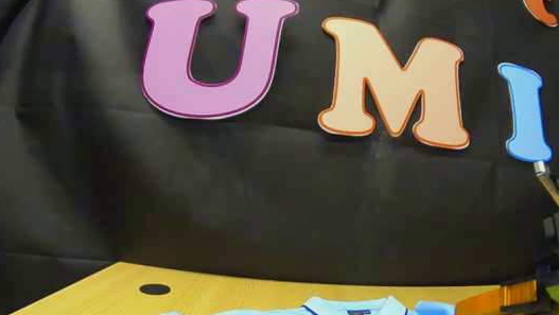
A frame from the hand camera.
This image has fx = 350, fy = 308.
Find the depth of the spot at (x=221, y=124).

64.2 cm

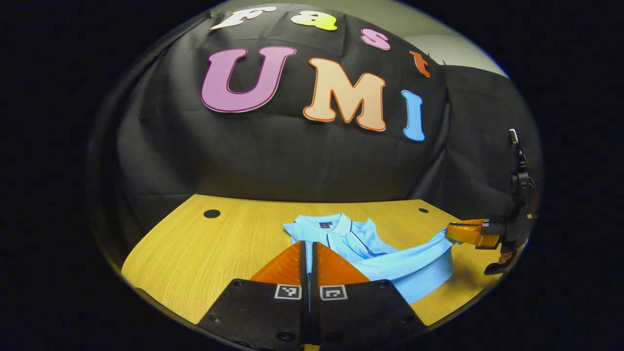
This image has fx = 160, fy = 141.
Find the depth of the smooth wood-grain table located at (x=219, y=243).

27.6 cm

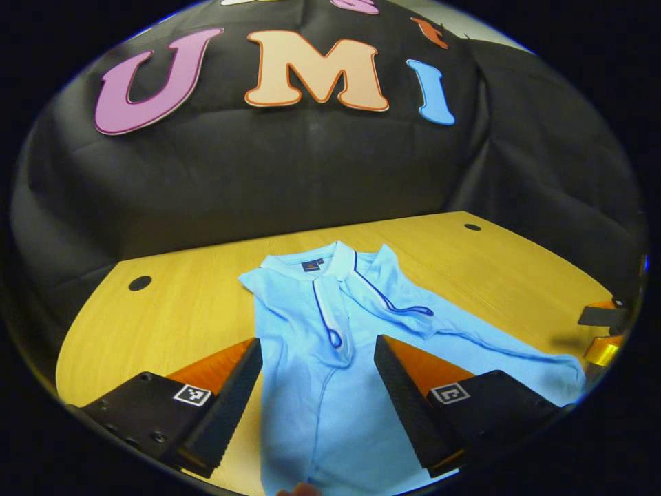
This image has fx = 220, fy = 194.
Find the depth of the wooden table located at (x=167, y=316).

24.8 cm

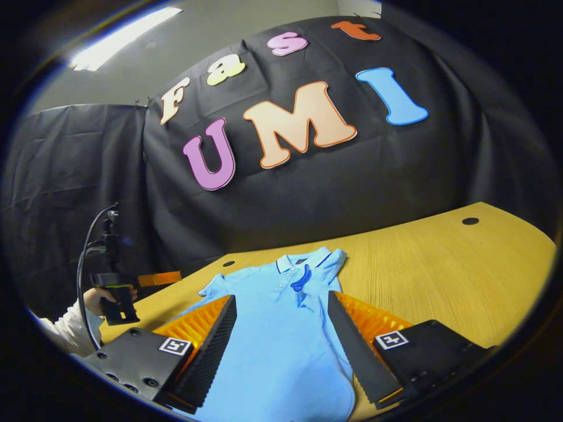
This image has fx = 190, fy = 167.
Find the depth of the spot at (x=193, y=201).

77.8 cm

